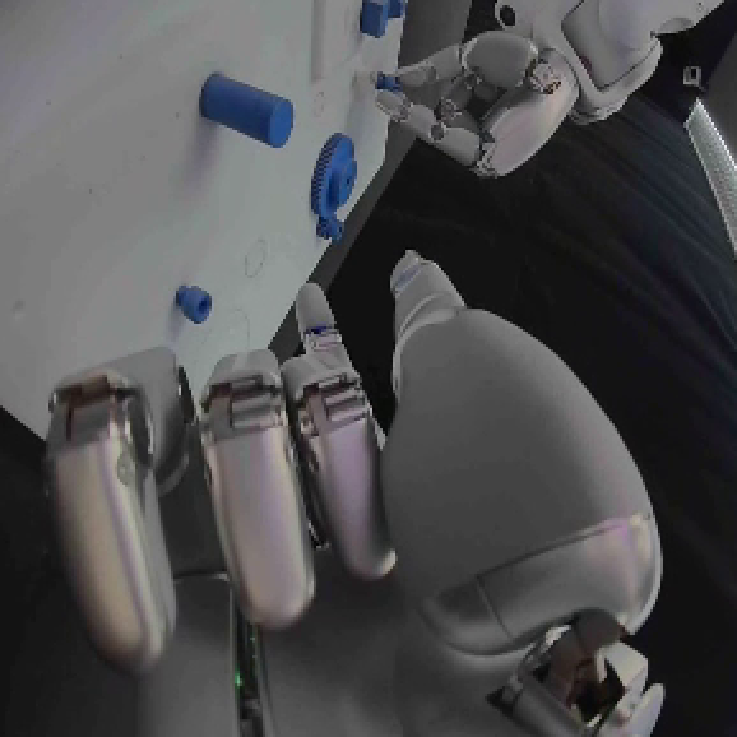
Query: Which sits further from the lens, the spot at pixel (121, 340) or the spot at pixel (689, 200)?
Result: The farther one is the spot at pixel (689, 200).
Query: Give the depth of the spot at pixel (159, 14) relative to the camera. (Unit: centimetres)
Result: The spot at pixel (159, 14) sits about 8.3 centimeters away.
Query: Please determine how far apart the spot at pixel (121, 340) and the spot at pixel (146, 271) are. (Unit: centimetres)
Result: Around 2.5 centimeters.
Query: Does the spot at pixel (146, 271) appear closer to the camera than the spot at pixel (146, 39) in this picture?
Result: No.
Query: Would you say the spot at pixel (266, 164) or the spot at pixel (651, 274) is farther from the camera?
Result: The spot at pixel (651, 274) is the more distant one.
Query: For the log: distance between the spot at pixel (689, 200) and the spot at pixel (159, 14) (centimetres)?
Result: About 157.1 centimeters.
